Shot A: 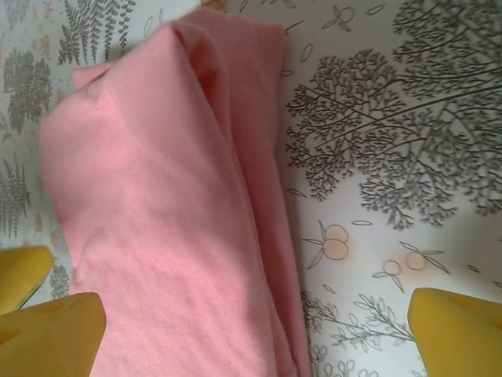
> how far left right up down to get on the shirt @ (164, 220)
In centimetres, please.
Left by 3.8 cm, up by 0.5 cm
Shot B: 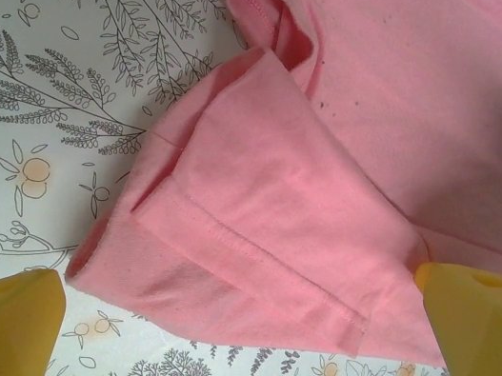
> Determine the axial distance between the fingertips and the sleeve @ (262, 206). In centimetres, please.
9.5 cm
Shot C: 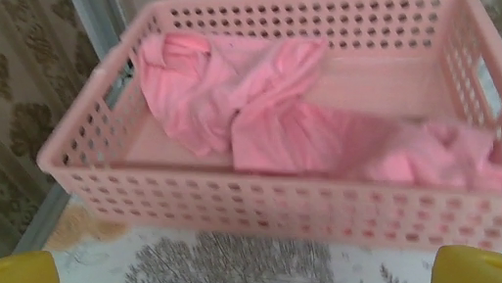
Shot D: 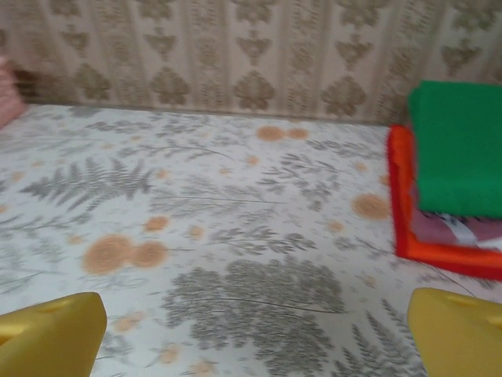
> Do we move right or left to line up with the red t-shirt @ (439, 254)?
Right
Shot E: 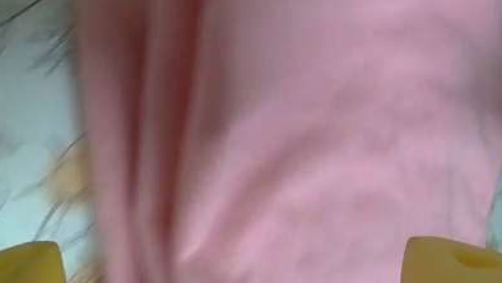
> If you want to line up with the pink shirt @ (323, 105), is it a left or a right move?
Right
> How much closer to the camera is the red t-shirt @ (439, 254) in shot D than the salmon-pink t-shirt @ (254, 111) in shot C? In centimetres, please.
7.2 cm
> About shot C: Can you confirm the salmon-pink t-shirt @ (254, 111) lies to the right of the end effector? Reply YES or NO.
YES
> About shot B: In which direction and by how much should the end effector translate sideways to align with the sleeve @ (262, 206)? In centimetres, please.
Right by 1.2 cm
